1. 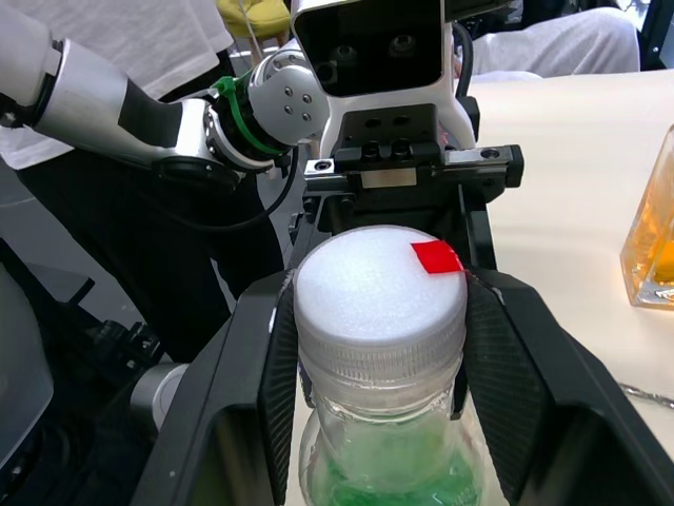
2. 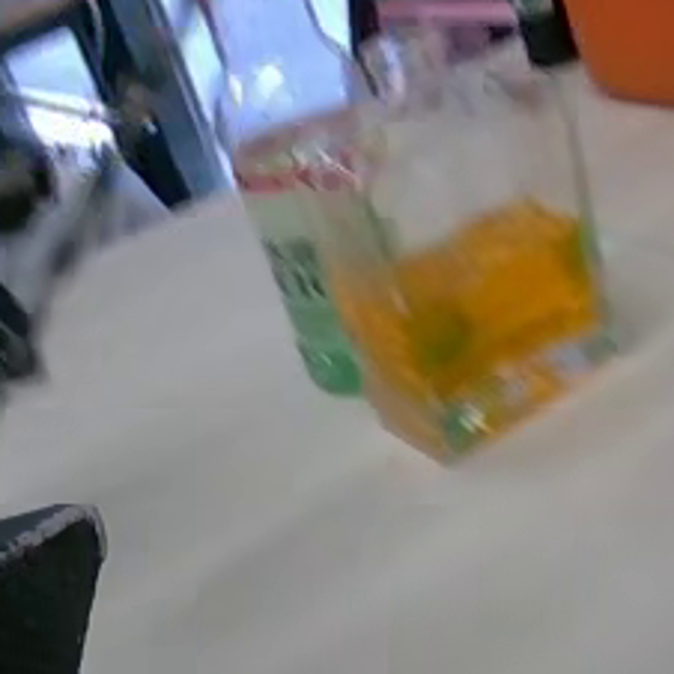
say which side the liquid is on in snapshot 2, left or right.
right
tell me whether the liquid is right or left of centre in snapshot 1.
right
